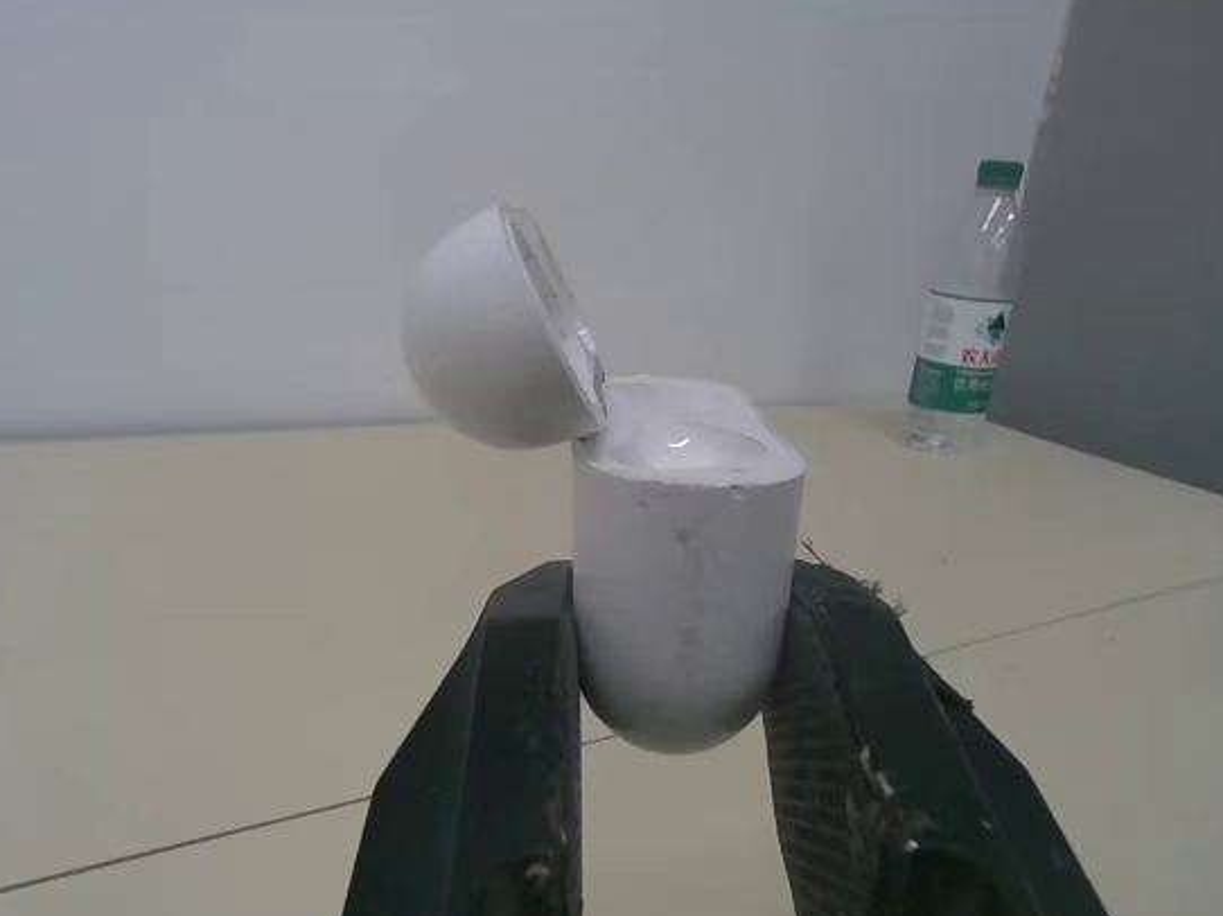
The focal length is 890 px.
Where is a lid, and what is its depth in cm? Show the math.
Location: (502, 362)
Edges: (445, 236), (542, 444)
Apparent size = √((542 − 445)² + (444 − 236)²) = 230 px
Real size ≈ 1.9 cm
Depth = focal length × real size / apparent size = 890 × 1.9 / 230 = 7.4 cm
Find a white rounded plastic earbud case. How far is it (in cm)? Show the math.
Location: (689, 486)
Edges: (493, 209), (760, 701)
Apparent size = √((760 − 493)² + (701 − 209)²) = 560 px
Real size ≈ 4.9 cm
Depth = focal length × real size / apparent size = 890 × 4.9 / 560 = 7.8 cm
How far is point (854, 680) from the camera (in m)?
0.070
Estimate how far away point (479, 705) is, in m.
0.068
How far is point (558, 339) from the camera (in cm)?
7.2
